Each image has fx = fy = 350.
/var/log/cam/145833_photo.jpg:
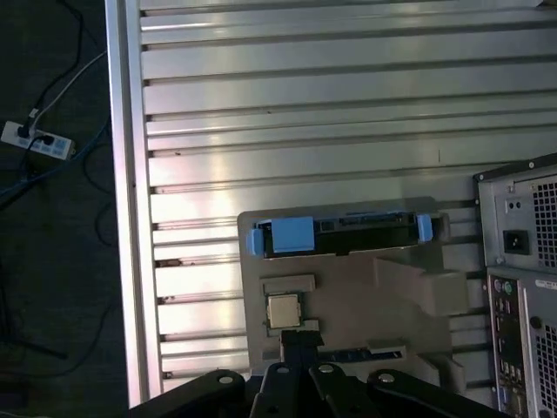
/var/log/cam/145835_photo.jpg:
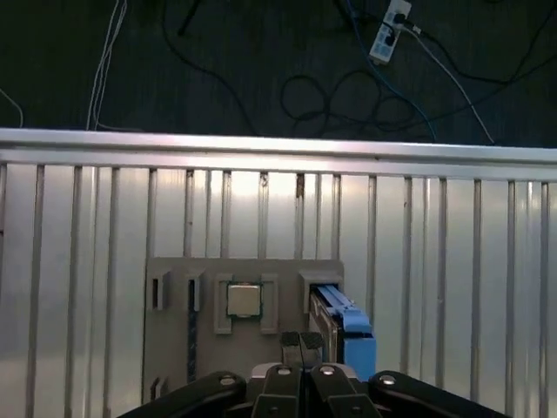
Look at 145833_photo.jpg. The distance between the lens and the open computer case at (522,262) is 336 mm.
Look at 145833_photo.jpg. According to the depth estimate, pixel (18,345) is 1183 mm from the camera.
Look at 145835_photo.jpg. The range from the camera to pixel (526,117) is 1282 mm.
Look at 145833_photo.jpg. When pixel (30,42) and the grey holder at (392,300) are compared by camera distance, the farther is pixel (30,42).
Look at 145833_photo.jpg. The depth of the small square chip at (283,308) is 353 mm.
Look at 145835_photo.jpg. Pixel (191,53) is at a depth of 1226 mm.
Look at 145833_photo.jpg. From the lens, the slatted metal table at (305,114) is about 384 mm away.
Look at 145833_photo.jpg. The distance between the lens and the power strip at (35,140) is 1192 mm.
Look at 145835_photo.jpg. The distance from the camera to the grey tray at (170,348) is 359 mm.
